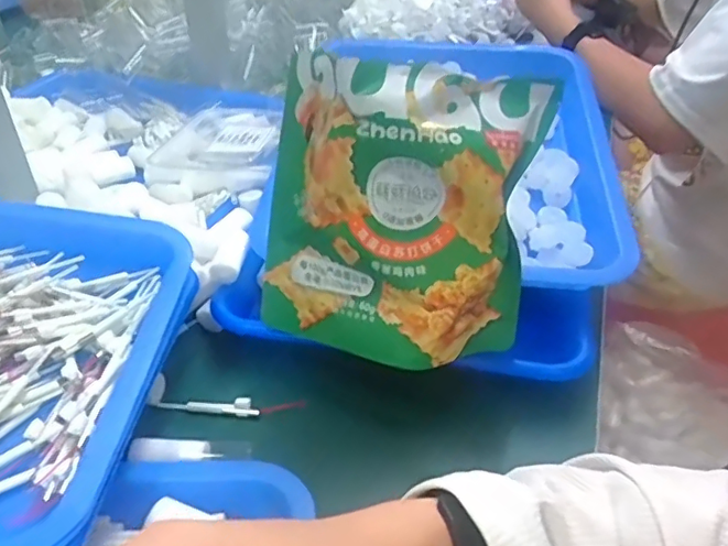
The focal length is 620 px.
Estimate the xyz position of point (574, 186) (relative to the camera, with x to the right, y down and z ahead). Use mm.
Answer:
(164, -67, 486)

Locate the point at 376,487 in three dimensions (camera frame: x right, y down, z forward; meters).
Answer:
(0.007, 0.124, 0.359)

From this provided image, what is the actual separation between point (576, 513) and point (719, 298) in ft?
2.701

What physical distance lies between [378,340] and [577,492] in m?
0.135

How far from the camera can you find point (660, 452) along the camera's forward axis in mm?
905

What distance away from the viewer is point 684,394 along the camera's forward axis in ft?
3.270

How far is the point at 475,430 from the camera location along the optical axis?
379mm

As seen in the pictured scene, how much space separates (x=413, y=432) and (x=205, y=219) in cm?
23.6

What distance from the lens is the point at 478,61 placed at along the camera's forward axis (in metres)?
0.592

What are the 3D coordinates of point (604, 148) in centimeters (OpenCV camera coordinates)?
(18.6, -9.7, 48.2)

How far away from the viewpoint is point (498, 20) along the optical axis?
2.900ft

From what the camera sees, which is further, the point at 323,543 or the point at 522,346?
the point at 522,346

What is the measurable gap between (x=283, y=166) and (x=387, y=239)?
77 mm

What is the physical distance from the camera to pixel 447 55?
597 millimetres

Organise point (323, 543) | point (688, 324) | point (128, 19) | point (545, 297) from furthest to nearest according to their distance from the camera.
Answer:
1. point (688, 324)
2. point (128, 19)
3. point (545, 297)
4. point (323, 543)

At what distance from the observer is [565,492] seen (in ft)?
0.831

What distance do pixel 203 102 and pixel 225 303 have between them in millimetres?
345

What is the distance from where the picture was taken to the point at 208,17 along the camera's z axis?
0.649 meters

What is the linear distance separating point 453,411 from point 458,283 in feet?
0.288

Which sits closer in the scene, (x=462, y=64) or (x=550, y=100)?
(x=550, y=100)

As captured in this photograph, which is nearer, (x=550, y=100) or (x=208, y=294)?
(x=550, y=100)

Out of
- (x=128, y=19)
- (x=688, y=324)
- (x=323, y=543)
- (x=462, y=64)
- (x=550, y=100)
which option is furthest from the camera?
(x=688, y=324)

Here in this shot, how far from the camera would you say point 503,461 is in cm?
37.9
